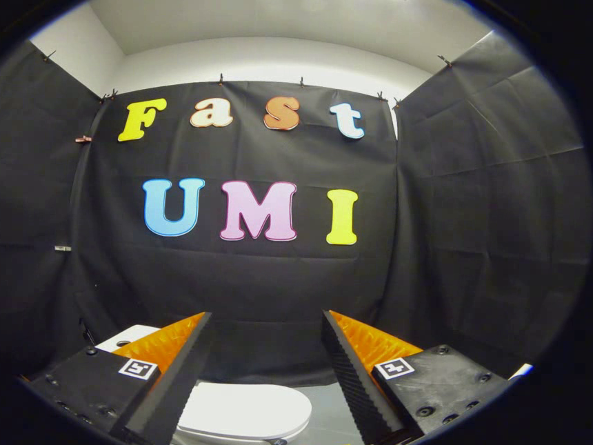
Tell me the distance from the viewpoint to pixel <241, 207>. 99.7 centimeters.
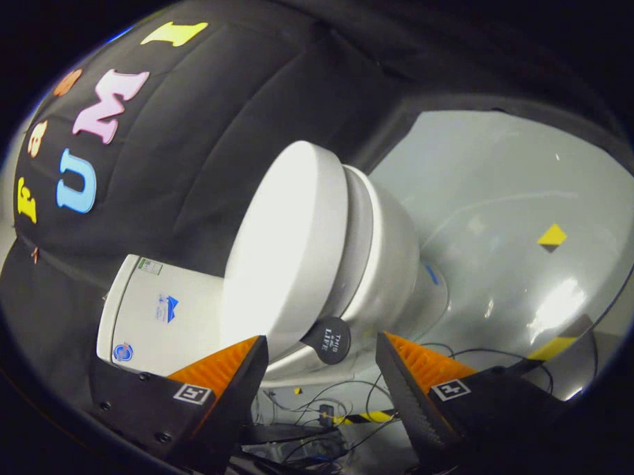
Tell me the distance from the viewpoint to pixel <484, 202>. 45.5 centimeters.
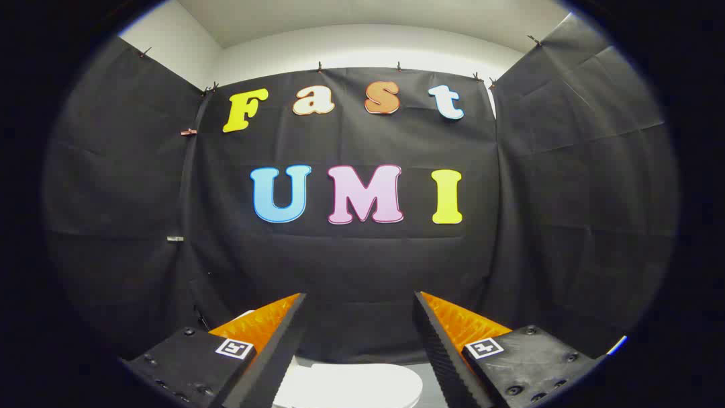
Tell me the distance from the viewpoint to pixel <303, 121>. 104.9 centimeters.
